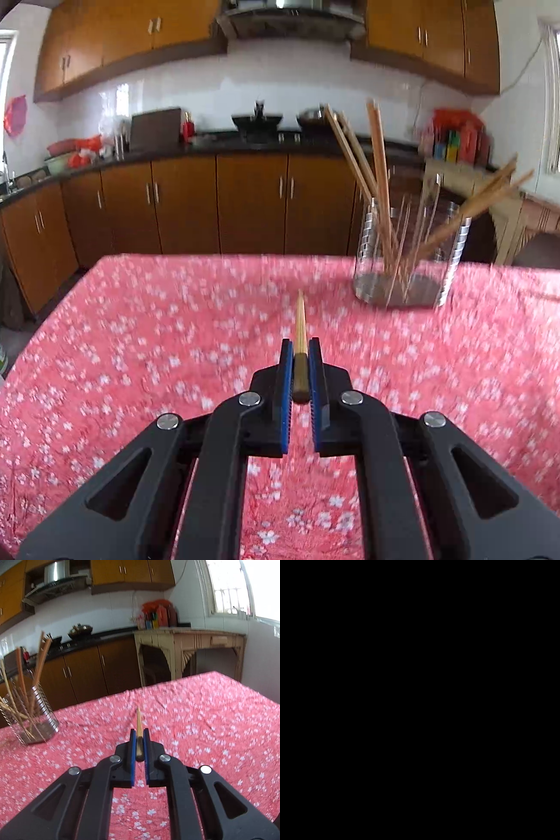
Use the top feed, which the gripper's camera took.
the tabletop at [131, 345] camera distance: 25.1 centimeters
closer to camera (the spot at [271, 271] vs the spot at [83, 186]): the spot at [271, 271]
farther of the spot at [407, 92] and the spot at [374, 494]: the spot at [407, 92]
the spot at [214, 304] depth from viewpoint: 32.1 centimeters
